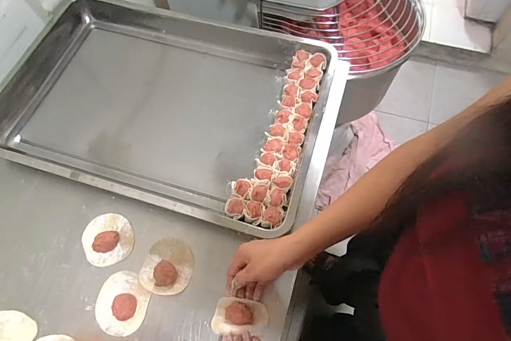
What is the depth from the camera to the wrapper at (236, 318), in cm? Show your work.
Edges: (212, 317), (268, 316)
Physical size across the view ≈ 7.8 cm
Size in pixels = √((268 - 212)² + (317 - 316)²) = 56 px
Focal length ≈ 310 px
Depth = focal length × physical size / size in pixels = 310 × 7.8 / 56 = 43.2 cm
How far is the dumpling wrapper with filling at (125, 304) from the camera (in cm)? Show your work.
Edges: (123, 271), (123, 338)
Physical size across the view ≈ 9.8 cm
Size in pixels = 338 - 271 = 67 px
Depth = focal length × physical size / size in pixels = 310 × 9.8 / 67 = 45.3 cm
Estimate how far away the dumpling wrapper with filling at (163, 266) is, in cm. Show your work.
Edges: (166, 238), (166, 296)
Physical size across the view ≈ 8.9 cm
Size in pixels = 296 - 238 = 58 px
Depth = focal length × physical size / size in pixels = 310 × 8.9 / 58 = 47.6 cm
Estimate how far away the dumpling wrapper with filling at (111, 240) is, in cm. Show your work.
Edges: (107, 213), (107, 266)
Physical size across the view ≈ 8.6 cm
Size in pixels = 266 - 213 = 53 px
Depth = focal length × physical size / size in pixels = 310 × 8.6 / 53 = 50.3 cm
